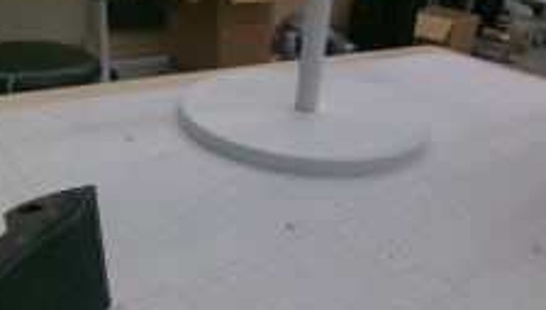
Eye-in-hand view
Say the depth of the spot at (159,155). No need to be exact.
Its depth is about 38 cm.
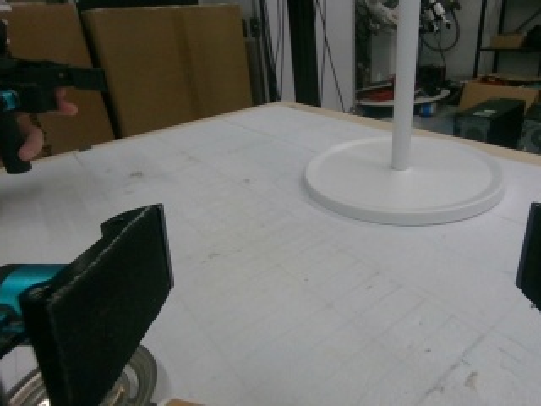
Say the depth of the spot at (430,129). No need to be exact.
Its depth is about 250 cm.
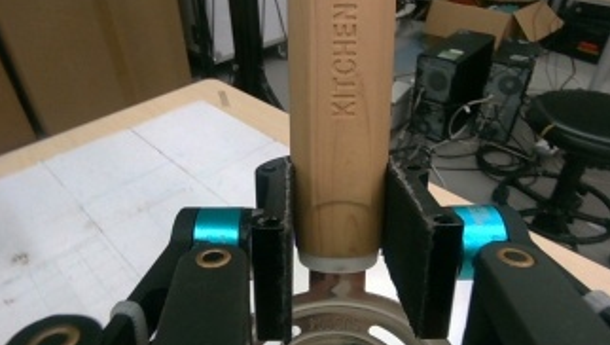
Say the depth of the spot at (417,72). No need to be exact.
Its depth is about 168 cm.
